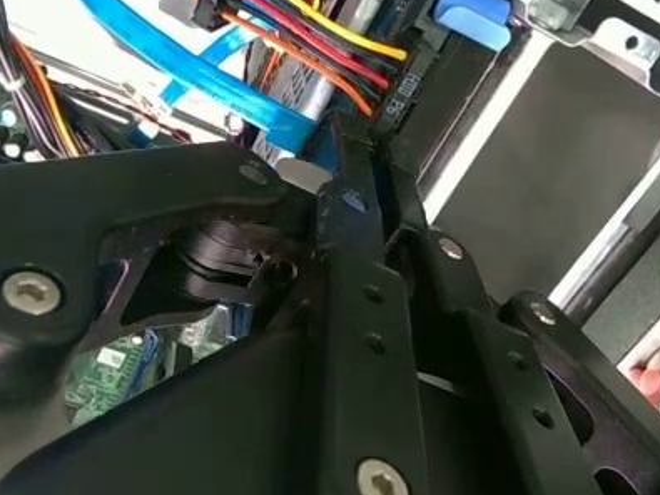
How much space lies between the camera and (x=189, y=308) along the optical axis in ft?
0.35

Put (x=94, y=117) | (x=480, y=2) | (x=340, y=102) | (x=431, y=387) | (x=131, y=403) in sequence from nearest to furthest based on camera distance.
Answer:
1. (x=131, y=403)
2. (x=431, y=387)
3. (x=480, y=2)
4. (x=340, y=102)
5. (x=94, y=117)

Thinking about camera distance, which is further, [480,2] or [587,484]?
[480,2]

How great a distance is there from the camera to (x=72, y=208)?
0.08m

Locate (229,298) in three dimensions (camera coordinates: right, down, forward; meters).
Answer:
(-0.017, 0.008, 0.111)

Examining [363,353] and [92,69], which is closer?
[363,353]

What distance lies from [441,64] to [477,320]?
79 millimetres

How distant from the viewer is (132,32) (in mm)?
149

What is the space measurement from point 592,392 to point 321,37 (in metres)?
0.09

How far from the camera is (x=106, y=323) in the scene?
3.73 inches

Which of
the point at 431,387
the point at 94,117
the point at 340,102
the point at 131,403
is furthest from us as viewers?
the point at 94,117

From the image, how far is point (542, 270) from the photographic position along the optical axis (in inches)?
8.16

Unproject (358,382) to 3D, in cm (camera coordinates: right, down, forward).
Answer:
(0.3, 1.5, 7.4)

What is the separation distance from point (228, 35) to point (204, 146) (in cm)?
13.7

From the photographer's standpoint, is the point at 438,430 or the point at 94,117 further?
the point at 94,117

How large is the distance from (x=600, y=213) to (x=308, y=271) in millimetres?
121

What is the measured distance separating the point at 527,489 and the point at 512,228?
0.591 feet

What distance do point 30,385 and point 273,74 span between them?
0.585 feet

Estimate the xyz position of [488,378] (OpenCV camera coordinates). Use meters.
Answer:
(0.021, 0.017, 0.088)

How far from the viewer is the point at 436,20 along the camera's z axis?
0.481 ft

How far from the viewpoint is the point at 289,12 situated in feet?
0.49

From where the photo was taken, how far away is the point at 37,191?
0.265ft

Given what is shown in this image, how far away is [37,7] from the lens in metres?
0.28
